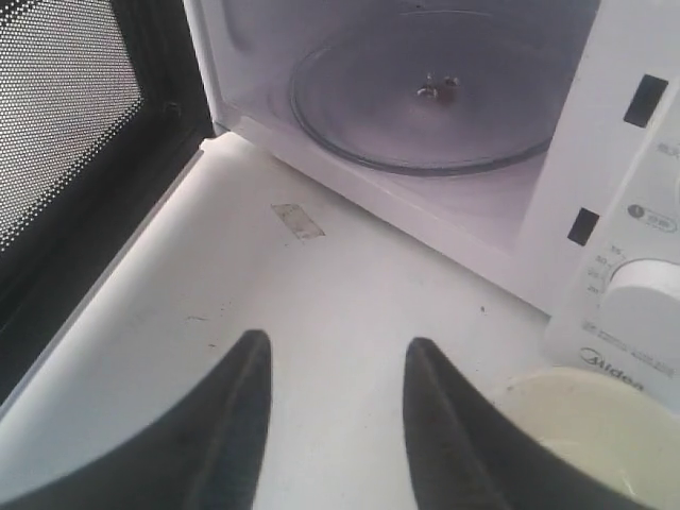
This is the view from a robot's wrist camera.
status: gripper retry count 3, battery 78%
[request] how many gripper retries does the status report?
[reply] 3 retries
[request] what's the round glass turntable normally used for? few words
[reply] rotating food while it heats
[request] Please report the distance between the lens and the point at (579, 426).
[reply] ~0.290 meters
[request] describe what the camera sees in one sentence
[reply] An open white Midea microwave with a glass turntable sits on a white surface, with two dark gripper fingers in the foreground and a pale round dish at the lower right.
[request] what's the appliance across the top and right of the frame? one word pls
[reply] Microwave
